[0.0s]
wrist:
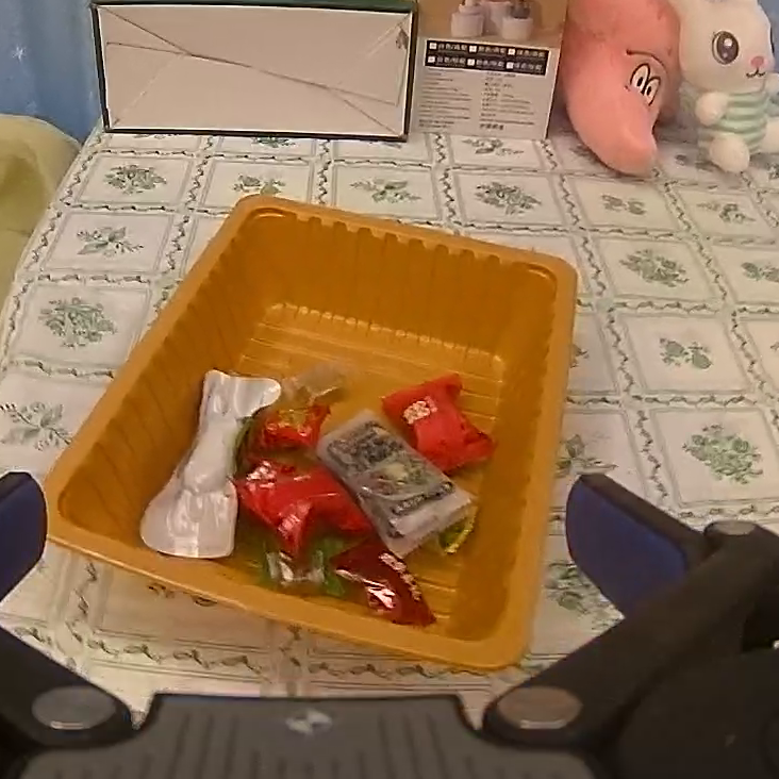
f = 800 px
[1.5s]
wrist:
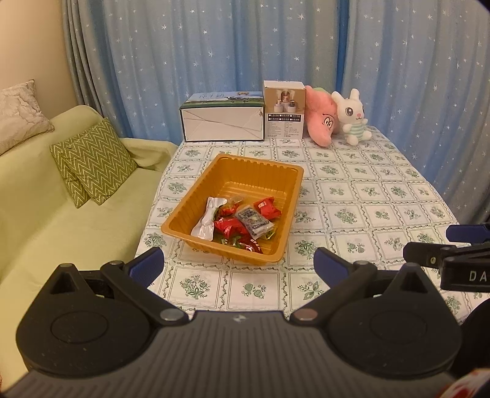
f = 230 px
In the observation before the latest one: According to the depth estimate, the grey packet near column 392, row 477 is 38.4 centimeters from the camera.
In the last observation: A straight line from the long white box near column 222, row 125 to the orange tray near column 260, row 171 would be 27.1 centimeters long.
